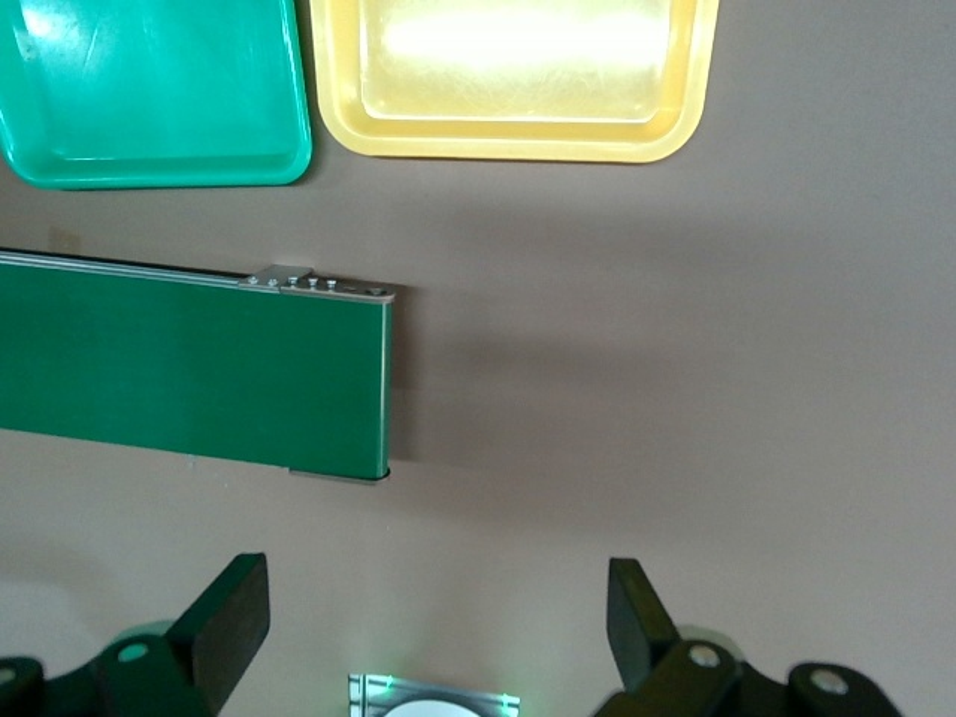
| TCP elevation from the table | 32.9 centimetres |
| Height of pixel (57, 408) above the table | 7.2 centimetres |
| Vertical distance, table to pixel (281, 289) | 6.8 centimetres |
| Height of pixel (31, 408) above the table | 7.2 centimetres |
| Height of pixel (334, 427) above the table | 6.8 centimetres |
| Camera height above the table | 45.7 centimetres |
